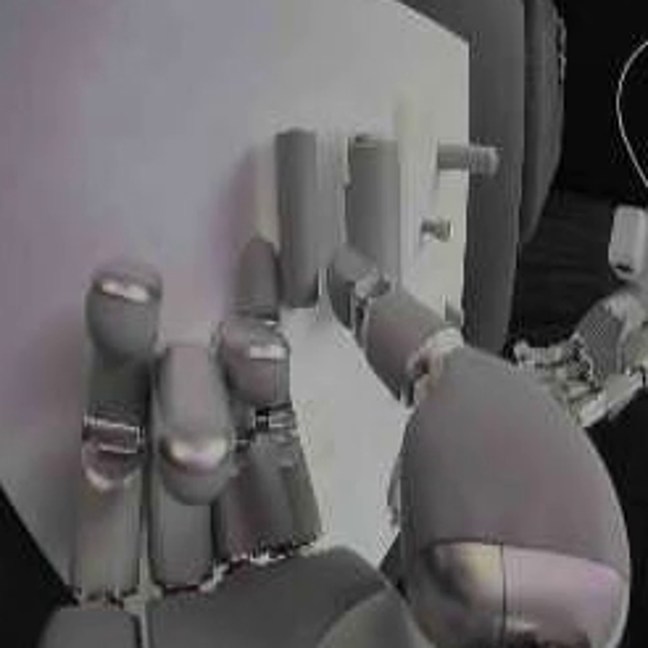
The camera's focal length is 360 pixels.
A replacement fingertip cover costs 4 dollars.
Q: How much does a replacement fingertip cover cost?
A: 4 dollars
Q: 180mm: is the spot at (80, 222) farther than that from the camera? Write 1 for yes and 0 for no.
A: 0
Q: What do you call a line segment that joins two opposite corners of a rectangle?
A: It is called a diagonal.
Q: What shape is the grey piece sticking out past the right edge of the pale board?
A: It is a short, narrow rod shape.
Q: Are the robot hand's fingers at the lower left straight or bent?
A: Bent
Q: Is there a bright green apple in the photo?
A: No, there isn't.
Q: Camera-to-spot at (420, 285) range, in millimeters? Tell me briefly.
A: Roughly 266mm.
